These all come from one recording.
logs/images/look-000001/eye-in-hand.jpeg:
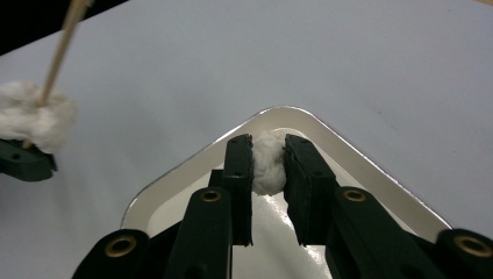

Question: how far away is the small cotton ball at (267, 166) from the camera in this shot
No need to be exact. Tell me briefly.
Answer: 90 mm or so.

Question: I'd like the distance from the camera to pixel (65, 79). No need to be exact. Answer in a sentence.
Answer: Pixel (65, 79) sits about 287 mm away.

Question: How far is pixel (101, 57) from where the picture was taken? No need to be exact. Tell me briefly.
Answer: Estimated at 301 mm.

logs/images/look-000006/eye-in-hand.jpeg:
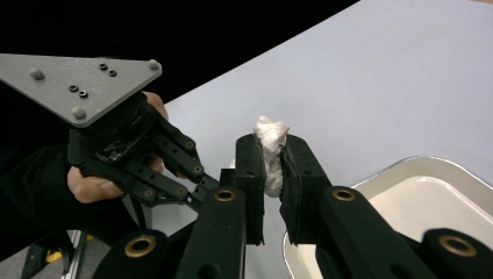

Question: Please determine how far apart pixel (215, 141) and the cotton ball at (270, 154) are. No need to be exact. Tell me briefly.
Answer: Roughly 259 mm.

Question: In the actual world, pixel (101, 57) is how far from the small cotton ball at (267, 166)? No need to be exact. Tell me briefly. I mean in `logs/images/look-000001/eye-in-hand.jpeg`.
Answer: Roughly 298 mm in a straight line.

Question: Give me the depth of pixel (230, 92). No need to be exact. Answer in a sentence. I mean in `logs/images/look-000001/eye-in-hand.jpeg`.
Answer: I'd say 231 mm.

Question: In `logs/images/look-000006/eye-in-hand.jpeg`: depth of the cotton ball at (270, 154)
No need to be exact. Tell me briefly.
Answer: 98 mm or so.

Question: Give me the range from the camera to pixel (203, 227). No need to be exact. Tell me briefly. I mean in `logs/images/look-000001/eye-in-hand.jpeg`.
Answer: Roughly 58 mm from the viewpoint.

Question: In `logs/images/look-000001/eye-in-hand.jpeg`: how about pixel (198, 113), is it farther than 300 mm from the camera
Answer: no

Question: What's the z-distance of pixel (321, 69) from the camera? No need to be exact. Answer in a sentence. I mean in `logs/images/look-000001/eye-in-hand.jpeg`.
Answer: The depth is 228 mm.

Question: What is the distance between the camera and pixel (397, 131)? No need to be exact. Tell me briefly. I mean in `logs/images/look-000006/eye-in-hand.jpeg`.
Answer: Close to 252 mm.

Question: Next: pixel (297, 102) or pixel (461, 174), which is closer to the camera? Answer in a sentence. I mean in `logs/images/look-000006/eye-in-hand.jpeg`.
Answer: Pixel (461, 174) is nearer the lens.

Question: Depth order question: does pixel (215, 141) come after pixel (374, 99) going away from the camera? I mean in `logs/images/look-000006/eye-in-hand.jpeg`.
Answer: yes

